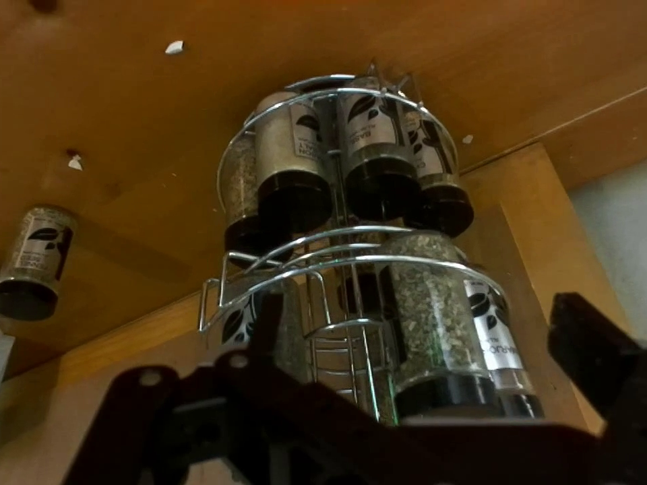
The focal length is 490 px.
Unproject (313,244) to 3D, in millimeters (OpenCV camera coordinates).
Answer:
(-6, 1, 295)

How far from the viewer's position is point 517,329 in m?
0.355

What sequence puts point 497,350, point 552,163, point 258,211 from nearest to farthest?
point 497,350
point 258,211
point 552,163

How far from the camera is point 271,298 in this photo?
14.8cm

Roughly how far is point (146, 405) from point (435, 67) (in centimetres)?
31.5

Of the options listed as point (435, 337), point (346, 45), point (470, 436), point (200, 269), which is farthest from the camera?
point (200, 269)

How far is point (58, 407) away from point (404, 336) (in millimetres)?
544

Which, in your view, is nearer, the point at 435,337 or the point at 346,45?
the point at 435,337

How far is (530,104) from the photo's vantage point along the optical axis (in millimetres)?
380

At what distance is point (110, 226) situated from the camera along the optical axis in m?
0.459

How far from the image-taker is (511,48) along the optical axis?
339 mm

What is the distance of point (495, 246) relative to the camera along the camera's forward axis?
1.289ft

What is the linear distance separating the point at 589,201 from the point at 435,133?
0.217 metres

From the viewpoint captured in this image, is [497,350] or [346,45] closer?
[497,350]

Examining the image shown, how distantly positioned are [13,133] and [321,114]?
228 millimetres

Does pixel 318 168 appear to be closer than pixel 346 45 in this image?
Yes

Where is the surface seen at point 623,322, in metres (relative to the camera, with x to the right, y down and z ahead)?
(0.195, 0.052, 0.320)

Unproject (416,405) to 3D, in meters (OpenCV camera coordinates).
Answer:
(0.041, 0.071, 0.214)

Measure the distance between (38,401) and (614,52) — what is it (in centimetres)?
72.2

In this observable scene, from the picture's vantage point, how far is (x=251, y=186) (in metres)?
0.322

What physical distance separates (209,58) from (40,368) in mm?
540

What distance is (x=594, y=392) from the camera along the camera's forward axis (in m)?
0.135

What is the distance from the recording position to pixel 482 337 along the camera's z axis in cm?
25.7
